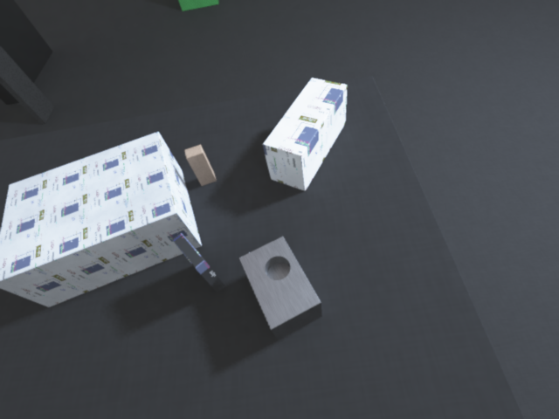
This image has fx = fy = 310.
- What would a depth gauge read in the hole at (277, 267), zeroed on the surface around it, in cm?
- 1.7 centimeters.
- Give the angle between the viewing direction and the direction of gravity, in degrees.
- 35°.
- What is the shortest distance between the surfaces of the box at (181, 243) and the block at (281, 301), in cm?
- 3.0 centimeters.
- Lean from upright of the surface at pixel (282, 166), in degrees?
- 0°.
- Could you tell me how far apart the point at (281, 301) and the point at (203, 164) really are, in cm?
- 22.7 centimeters.
